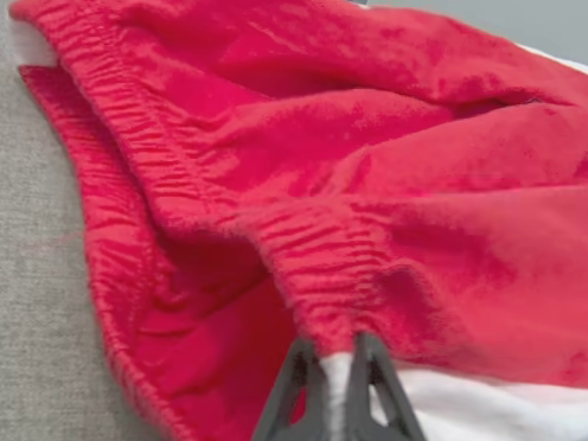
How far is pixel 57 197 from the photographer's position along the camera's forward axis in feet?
0.589

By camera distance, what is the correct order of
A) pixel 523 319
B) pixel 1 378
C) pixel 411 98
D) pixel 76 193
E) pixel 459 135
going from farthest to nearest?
1. pixel 411 98
2. pixel 459 135
3. pixel 76 193
4. pixel 523 319
5. pixel 1 378

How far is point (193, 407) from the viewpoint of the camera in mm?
135

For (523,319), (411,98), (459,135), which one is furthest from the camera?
(411,98)

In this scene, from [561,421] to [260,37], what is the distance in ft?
0.558

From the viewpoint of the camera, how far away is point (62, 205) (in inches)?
7.00

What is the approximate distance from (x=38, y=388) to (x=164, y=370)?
0.028 metres

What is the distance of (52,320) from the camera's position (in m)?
0.148

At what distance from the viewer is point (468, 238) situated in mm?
161

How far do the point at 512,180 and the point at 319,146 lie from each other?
73mm

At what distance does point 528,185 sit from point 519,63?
0.288ft

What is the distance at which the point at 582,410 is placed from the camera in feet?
0.473

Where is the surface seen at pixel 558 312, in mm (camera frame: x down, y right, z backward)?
(28, 81, -170)

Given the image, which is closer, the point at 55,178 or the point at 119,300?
the point at 119,300

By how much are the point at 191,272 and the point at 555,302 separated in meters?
0.110

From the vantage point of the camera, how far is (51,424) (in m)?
0.128

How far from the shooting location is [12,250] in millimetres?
160

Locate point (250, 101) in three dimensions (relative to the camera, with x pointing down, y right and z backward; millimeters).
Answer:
(-43, -16, -227)

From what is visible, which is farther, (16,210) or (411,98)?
(411,98)

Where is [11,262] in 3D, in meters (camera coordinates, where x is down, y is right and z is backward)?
(0.011, -0.073, -0.158)

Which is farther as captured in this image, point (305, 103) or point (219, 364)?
point (305, 103)

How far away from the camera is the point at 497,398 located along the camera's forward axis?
13.7cm

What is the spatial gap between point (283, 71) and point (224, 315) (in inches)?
4.50
